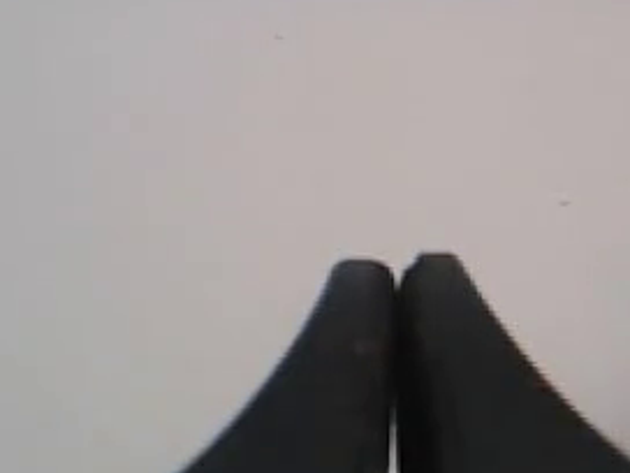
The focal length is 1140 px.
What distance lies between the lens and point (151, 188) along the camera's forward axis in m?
0.47

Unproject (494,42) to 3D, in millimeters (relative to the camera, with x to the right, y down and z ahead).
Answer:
(87, -93, 540)

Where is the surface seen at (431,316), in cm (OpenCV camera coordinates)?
(1.1, 0.8, 11.0)

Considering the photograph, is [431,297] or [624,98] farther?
[624,98]

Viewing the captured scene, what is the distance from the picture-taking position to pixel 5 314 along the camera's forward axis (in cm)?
42.4

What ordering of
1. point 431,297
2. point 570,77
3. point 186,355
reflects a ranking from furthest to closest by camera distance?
point 570,77
point 186,355
point 431,297

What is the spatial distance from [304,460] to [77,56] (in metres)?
0.51

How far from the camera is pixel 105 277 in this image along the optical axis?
1.425 feet

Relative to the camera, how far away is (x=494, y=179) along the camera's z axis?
45.5 centimetres

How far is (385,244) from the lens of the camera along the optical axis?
1.412 ft

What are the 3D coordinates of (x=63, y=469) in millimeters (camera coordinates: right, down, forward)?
(-75, 69, 365)

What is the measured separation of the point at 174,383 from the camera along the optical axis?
38.8cm

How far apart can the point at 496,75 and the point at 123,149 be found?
17.1 centimetres

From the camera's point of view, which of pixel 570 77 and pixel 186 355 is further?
pixel 570 77

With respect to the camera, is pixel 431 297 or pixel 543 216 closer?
pixel 431 297

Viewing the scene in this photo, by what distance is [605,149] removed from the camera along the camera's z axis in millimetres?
462

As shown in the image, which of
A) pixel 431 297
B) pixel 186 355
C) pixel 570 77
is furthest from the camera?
pixel 570 77

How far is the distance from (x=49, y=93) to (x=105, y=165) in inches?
2.89

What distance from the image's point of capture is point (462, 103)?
501 mm

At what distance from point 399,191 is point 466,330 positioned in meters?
0.35

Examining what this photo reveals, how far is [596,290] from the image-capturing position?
399 mm

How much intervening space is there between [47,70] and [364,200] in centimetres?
19.7

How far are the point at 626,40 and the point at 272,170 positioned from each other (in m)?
0.19
